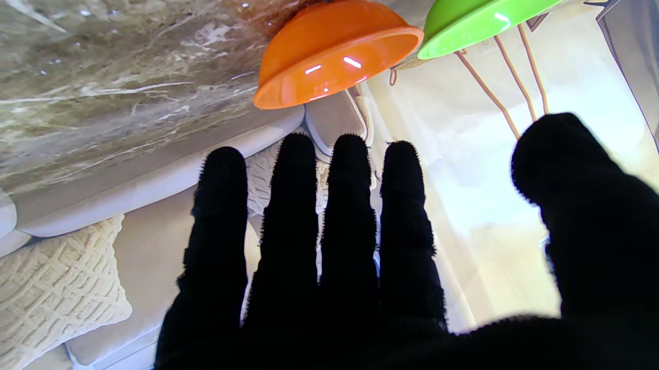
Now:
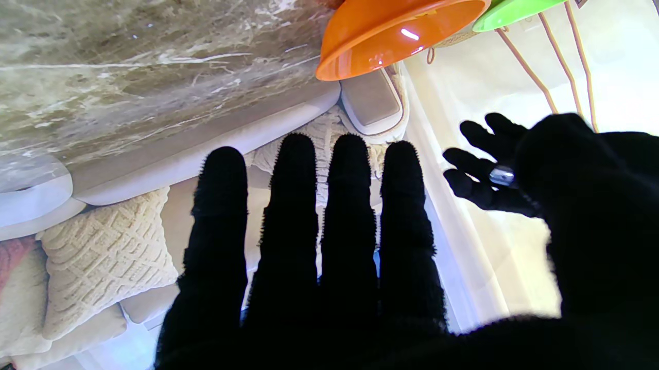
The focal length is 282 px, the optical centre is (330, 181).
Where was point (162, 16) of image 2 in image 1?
[70, 51]
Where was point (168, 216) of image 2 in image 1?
[121, 246]
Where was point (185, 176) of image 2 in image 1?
[141, 202]
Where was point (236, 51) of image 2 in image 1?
[173, 80]
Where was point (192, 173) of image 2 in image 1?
[149, 199]
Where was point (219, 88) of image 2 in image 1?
[166, 115]
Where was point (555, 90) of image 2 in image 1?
[513, 110]
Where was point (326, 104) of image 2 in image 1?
[290, 125]
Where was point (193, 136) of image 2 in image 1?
[150, 161]
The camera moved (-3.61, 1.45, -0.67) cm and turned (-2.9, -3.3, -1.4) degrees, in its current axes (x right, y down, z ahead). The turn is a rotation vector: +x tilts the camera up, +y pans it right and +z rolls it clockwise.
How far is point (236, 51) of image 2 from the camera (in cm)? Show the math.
Match in image 1: (173, 80)
Lens distortion: small
With the camera's turn undone = (173, 80) rotated by (2.9, 3.3, 1.4) degrees = (193, 63)
Parallax in x = 193 - 236 = -43 px
Pixels from centre = 193 - 330 = -137 px
Depth = (focal length * move right - pixels from centre * move ahead) / parallax = (282 * (-3.61) - (-137) * (-0.67)) / (-43) = (-1018.02 - 91.79) / (-43) = -1109.81 / (-43) = 25.8 cm
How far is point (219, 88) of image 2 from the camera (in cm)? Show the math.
Match in image 1: (166, 115)
Lens distortion: small
With the camera's turn undone = (166, 115) rotated by (2.9, 3.3, 1.4) degrees = (187, 98)
Parallax in x = 187 - 219 = -32 px
Pixels from centre = 187 - 330 = -143 px
Depth = (focal length * move right - pixels from centre * move ahead) / parallax = (282 * (-3.61) - (-143) * (-0.67)) / (-32) = (-1018.02 - 95.81) / (-32) = -1113.83 / (-32) = 34.8 cm
